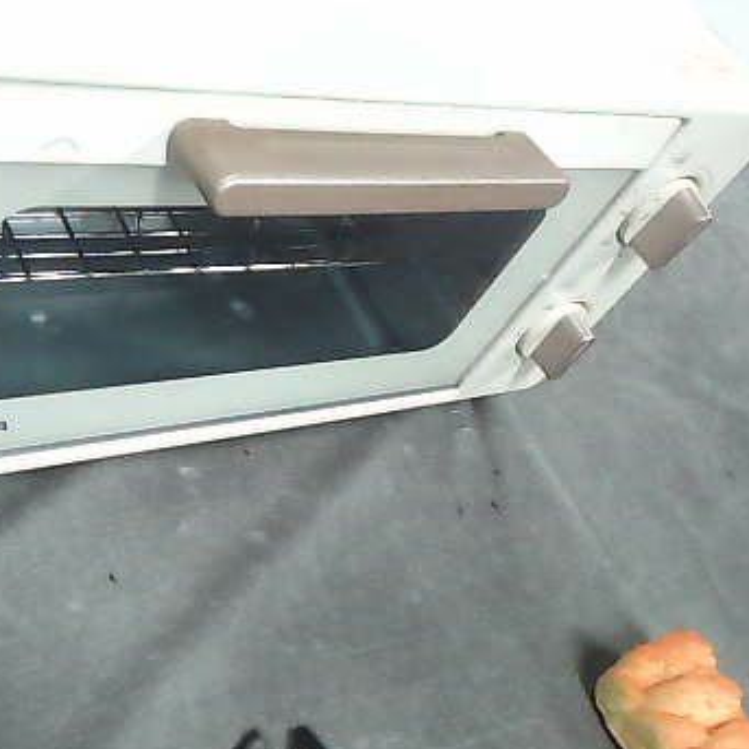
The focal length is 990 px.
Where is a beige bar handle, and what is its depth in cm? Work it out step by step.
Location: (363, 169)
Endpoints: (366, 212), (369, 133)
Size in the image = √((369 − 366)² + (212 − 133)²) = 79 px
Actual size ≈ 2.4 cm
Distance from the camera = focal length × actual size ÷ size in the image = 990 × 2.4 ÷ 79 = 30.1 cm
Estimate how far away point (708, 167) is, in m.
0.407
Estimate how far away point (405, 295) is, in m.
0.461
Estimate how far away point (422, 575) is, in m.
0.468
